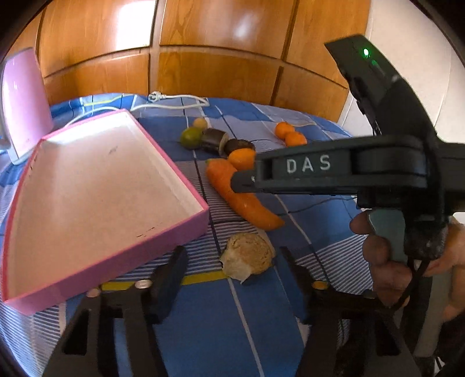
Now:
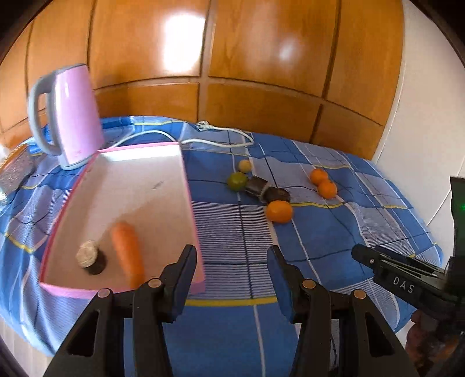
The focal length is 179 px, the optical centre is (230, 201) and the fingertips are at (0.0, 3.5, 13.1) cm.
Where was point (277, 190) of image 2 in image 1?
[238, 141]
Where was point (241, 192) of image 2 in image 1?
[197, 149]
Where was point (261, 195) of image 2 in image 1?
[220, 147]
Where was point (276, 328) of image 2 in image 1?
[263, 311]
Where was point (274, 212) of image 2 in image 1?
[237, 162]
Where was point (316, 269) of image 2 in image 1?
[300, 224]
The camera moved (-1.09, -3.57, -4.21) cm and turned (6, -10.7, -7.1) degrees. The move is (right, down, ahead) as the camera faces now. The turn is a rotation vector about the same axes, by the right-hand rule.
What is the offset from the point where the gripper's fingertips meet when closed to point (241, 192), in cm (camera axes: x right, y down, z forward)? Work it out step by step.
In image 1: (197, 149)
Lens distortion: too large to triangulate
Depth ≈ 29.9 cm
Right of the camera = (x - centre x) * depth / focal length = (241 - 230) * 29.9 / 179 = 1.8 cm
Down from the camera = (y - centre y) * depth / focal length = (192 - 201) * 29.9 / 179 = -1.5 cm
Offset = (right, down, depth) - fingertips = (1.8, -1.5, 29.9) - (0.0, 3.5, 13.1) = (1.8, -5.0, 16.8) cm
Would closing now pinch that exact spot? no
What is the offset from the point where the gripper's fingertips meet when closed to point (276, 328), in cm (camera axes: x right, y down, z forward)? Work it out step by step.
In image 1: (263, 311)
Lens distortion: too large to triangulate
Depth ≈ 13.7 cm
Right of the camera ≈ 4.5 cm
Down from the camera ≈ 12.3 cm
Offset = (right, down, depth) - fingertips = (4.5, 12.3, 13.7) - (0.0, 3.5, 13.1) = (4.5, 8.8, 0.6) cm
Would closing now pinch that exact spot? no
